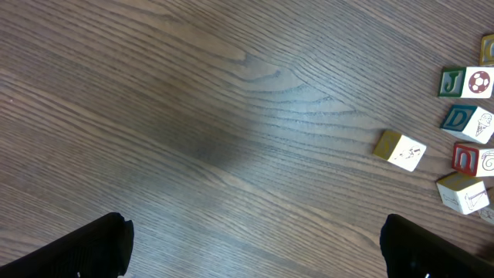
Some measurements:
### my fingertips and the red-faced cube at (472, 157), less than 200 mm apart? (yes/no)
no

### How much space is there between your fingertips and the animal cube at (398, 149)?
9 in

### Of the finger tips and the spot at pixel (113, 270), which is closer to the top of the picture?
the finger tips

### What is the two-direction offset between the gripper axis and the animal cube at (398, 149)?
right: 6 in, down: 2 in

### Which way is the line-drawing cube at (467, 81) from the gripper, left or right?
right

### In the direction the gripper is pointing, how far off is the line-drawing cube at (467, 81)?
7 in

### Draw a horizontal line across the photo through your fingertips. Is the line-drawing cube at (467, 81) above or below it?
above

